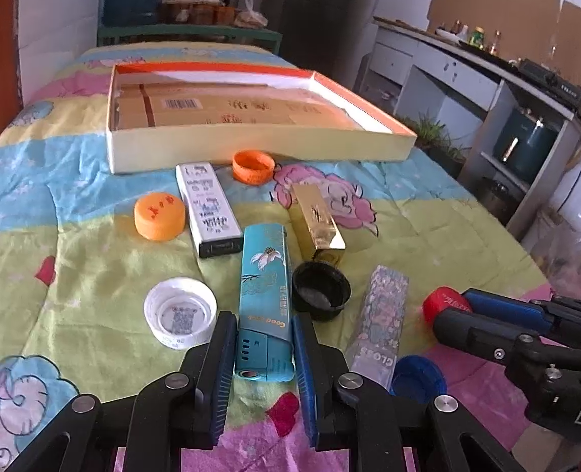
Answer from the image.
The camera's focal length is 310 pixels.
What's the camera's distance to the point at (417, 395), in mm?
roughly 121mm
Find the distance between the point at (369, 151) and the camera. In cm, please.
roughly 29.1cm
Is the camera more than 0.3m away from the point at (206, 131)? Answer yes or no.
no
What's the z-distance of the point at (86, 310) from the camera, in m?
roughly 0.114m
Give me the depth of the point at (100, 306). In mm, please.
roughly 118mm
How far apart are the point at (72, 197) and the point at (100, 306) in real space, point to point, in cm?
roughly 9.1cm
